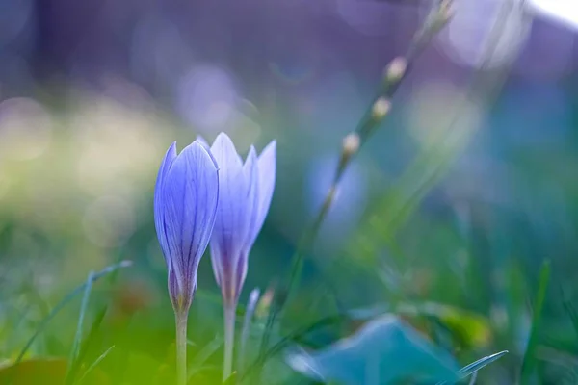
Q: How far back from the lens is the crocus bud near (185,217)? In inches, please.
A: About 11.2 inches
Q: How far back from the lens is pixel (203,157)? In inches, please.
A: About 10.9 inches
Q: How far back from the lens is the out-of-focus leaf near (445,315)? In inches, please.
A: About 16.0 inches
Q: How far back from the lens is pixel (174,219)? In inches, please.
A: About 11.3 inches
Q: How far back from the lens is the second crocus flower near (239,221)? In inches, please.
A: About 12.2 inches
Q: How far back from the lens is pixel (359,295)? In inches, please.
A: About 22.2 inches
